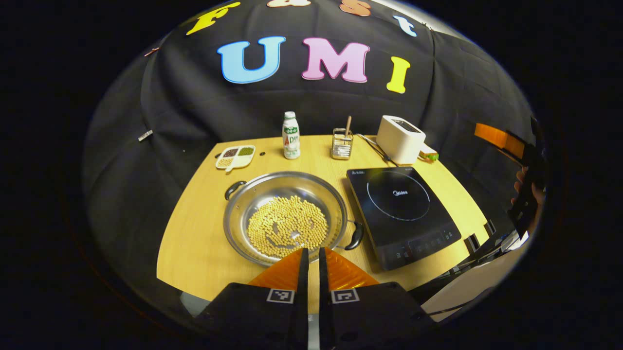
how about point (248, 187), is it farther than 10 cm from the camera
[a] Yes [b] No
a
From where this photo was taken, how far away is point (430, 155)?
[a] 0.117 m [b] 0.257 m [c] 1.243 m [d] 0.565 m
d
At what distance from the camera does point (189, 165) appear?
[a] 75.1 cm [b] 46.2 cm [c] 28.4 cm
a
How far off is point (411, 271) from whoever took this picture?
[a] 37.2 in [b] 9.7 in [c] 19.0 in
b
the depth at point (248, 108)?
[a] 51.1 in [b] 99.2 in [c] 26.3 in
c
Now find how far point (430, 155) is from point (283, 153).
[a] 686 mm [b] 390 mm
a
